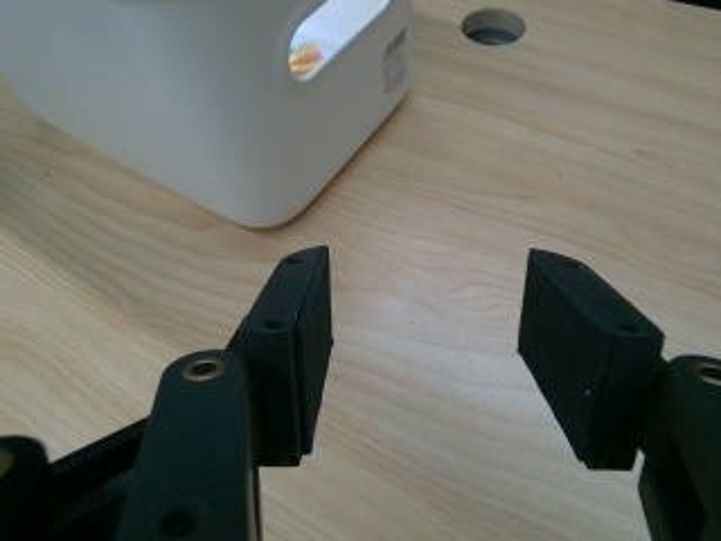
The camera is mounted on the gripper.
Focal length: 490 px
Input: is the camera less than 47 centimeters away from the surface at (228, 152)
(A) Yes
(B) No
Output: (A)
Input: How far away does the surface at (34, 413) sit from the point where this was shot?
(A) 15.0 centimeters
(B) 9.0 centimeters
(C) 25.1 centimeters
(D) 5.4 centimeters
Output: (C)
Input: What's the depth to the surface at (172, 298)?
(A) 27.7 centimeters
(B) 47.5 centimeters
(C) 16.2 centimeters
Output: (A)
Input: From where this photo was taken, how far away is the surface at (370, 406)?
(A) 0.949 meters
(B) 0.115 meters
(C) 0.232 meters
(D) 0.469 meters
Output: (C)
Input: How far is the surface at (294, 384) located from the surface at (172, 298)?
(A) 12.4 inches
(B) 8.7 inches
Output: (B)
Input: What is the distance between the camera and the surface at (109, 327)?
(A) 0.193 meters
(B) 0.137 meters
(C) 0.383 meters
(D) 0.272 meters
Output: (D)
